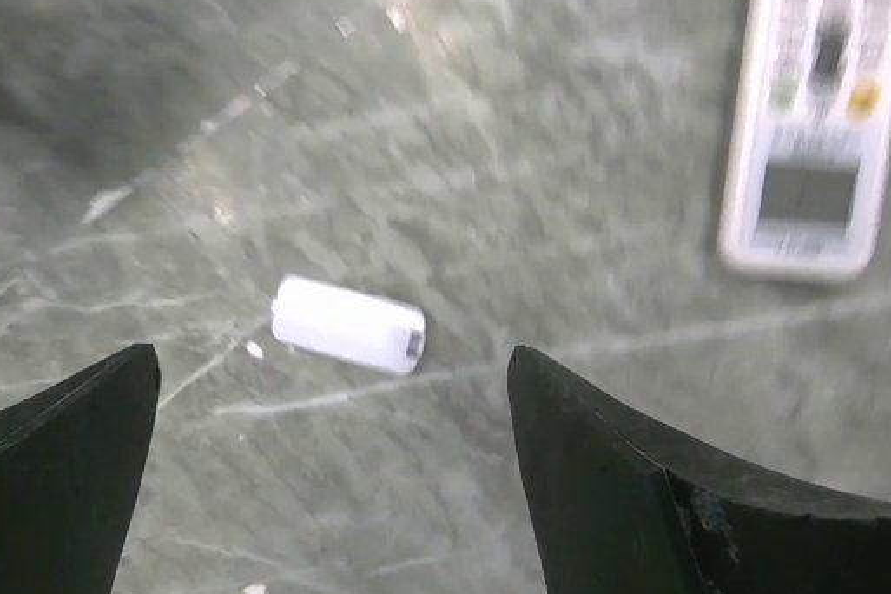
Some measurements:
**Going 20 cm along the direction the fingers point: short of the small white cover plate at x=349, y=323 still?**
No

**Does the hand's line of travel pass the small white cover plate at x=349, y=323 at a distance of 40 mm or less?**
No

